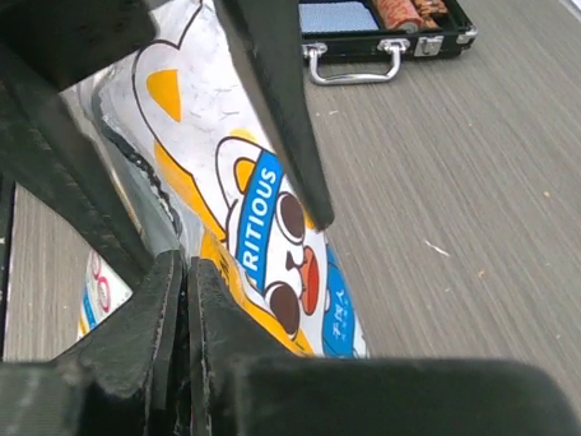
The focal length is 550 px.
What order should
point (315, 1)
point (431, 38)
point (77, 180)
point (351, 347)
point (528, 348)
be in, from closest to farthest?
1. point (77, 180)
2. point (351, 347)
3. point (528, 348)
4. point (431, 38)
5. point (315, 1)

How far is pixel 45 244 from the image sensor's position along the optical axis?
45.9 centimetres

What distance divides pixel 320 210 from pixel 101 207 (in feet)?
0.193

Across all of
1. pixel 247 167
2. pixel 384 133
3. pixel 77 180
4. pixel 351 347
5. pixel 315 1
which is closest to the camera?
pixel 77 180

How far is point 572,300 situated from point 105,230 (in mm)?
467

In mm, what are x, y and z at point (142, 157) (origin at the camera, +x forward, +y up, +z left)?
(176, 20, 49)

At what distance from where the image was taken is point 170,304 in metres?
0.105

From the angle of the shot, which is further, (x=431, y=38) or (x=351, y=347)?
(x=431, y=38)

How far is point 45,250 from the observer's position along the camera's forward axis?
0.456 meters

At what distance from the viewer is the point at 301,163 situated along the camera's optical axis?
0.146m

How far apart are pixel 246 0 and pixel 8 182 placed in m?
0.450

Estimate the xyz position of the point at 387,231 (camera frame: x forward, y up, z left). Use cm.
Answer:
(52.2, -1.2, -8.5)

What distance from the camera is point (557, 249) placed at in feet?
1.761

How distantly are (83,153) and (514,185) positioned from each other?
1.680 feet

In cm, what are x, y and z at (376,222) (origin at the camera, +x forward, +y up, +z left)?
(52.7, -0.4, -7.6)

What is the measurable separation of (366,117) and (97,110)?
468mm

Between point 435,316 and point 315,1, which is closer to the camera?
point 435,316

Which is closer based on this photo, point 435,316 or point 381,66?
point 435,316

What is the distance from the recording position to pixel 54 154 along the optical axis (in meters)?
0.123

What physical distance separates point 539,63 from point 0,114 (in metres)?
0.711

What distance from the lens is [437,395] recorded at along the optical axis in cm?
3.5

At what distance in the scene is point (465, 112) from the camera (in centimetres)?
63.6

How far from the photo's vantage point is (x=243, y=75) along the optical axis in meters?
0.146
